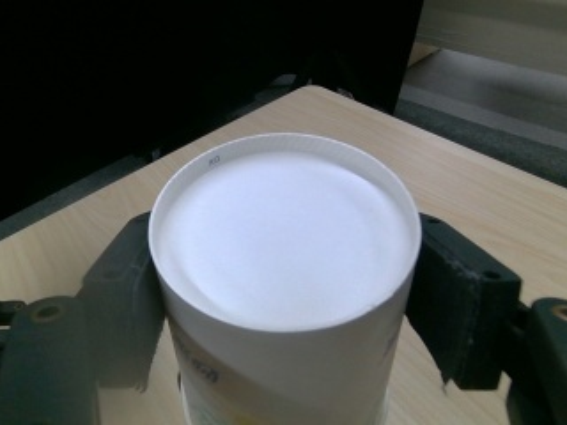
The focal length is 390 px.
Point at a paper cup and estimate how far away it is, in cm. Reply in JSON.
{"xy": [286, 222], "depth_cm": 8.3}
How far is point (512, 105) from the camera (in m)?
1.652
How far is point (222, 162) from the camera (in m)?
0.094
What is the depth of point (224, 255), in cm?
7.8
